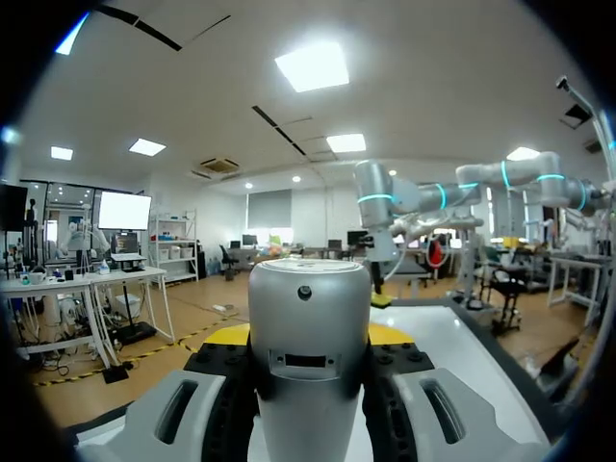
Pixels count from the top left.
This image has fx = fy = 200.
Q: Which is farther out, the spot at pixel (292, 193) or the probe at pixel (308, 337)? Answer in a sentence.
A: It would be the spot at pixel (292, 193).
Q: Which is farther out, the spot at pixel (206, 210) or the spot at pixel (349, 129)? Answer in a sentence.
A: It would be the spot at pixel (206, 210).
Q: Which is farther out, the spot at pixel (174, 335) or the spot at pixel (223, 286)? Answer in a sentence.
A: It would be the spot at pixel (223, 286).
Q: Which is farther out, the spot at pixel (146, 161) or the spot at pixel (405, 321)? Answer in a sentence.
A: It would be the spot at pixel (146, 161).
